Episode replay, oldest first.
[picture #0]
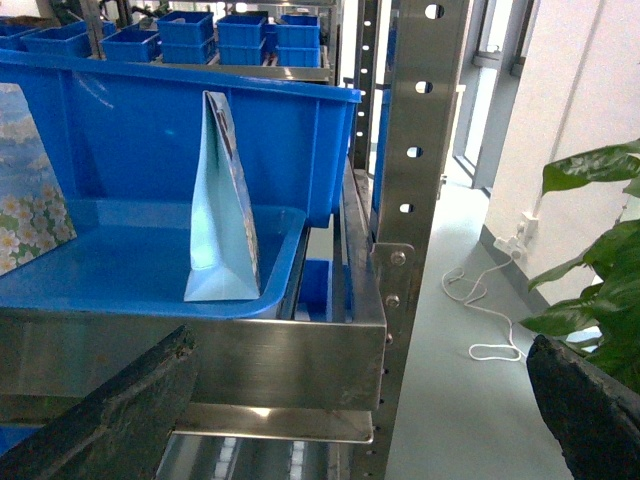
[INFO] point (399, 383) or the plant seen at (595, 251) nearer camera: Point (399, 383)
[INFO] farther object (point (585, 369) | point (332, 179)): Point (332, 179)
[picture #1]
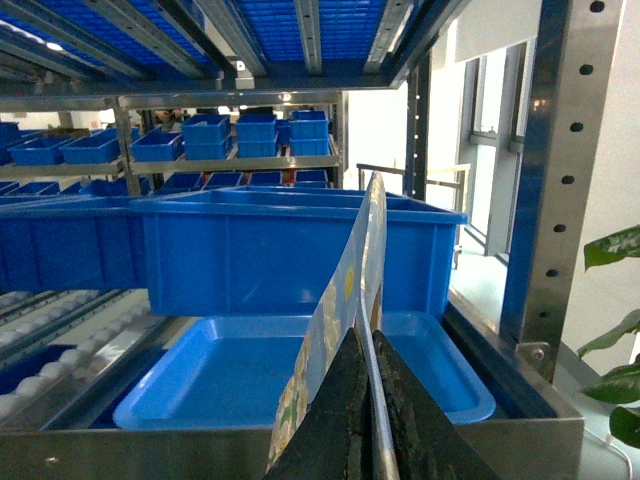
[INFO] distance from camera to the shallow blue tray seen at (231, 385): 44.1 cm
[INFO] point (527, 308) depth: 43.2 cm
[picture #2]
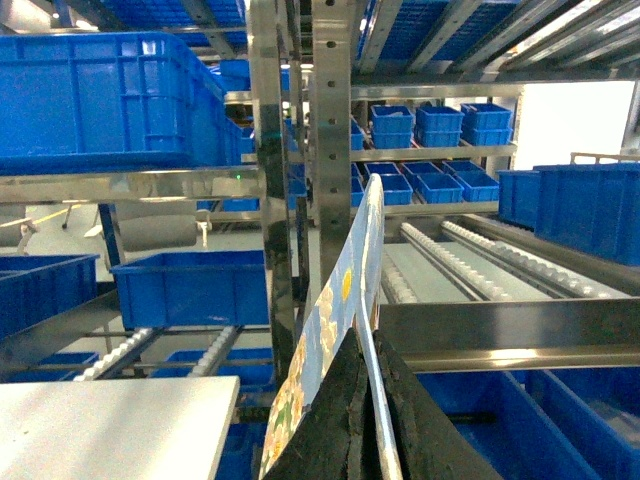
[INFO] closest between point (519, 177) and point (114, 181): Point (114, 181)
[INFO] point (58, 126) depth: 53.7 cm
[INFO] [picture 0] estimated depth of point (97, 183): 48.8 cm
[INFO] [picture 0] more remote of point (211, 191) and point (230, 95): Point (230, 95)
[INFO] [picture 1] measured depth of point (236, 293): 55.8 cm
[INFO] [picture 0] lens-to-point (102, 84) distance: 44.4 cm
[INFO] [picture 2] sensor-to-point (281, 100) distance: 52.8 cm
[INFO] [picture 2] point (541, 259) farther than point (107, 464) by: 46.6 cm
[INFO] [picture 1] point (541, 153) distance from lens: 39.5 cm
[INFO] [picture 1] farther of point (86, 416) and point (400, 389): Point (86, 416)
